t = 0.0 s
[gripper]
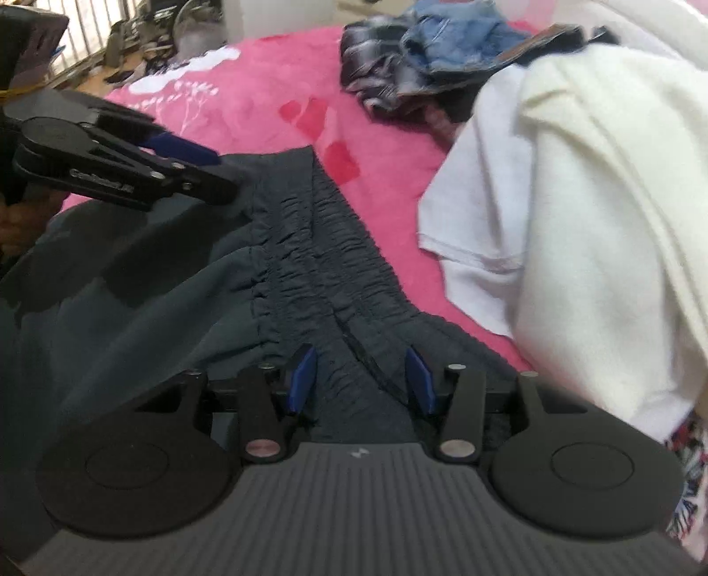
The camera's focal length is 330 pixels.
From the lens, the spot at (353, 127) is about 31.7 cm away.
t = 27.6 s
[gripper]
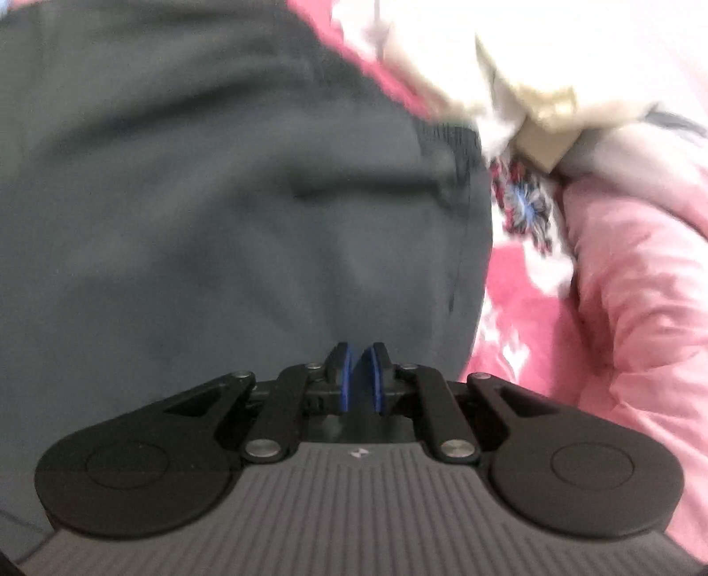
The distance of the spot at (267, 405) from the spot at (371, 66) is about 34.1 cm.
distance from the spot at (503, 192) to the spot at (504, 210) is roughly 2.5 cm
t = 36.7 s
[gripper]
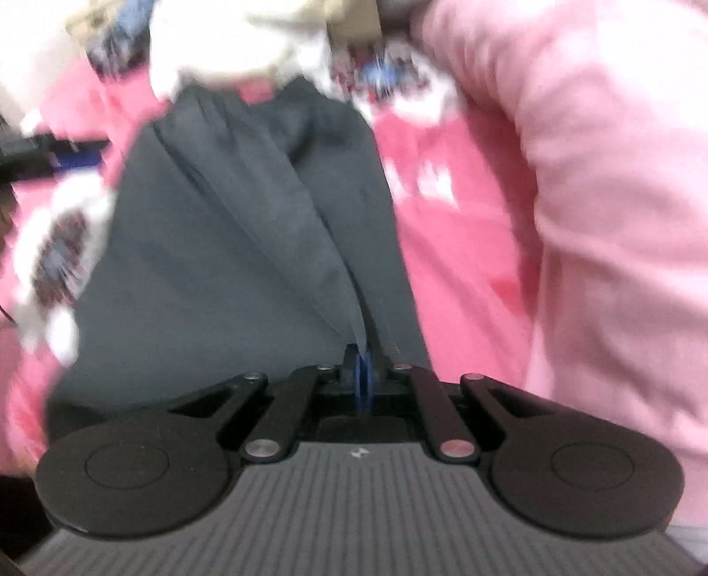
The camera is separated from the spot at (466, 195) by 23.5 cm.
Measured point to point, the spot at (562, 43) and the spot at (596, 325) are 16.3 cm apart.
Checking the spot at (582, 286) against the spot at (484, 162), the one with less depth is the spot at (582, 286).
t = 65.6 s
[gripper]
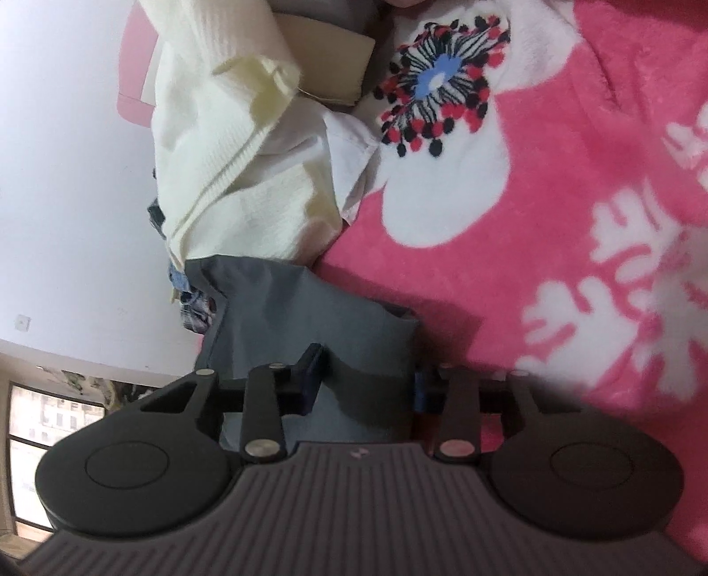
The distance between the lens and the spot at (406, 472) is 5.4 cm.
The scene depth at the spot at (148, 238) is 144.8 cm.
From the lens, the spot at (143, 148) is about 111.4 cm away.
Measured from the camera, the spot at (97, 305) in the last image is 129.4 cm away.
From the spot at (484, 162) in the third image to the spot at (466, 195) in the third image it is 4.2 cm.
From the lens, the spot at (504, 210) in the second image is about 31.0 cm away.
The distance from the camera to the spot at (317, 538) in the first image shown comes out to 3.8 cm.
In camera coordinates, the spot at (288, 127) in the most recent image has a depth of 19.1 cm.
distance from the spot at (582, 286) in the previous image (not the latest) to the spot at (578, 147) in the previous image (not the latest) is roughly 6.7 cm
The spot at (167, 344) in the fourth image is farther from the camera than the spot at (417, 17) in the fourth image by 134.0 cm.
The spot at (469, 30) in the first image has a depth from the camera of 24.7 cm.
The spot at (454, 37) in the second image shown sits 30.0 cm from the camera.
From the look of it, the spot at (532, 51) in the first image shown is 17.1 cm from the camera.
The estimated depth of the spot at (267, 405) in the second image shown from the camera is 7.4 cm.
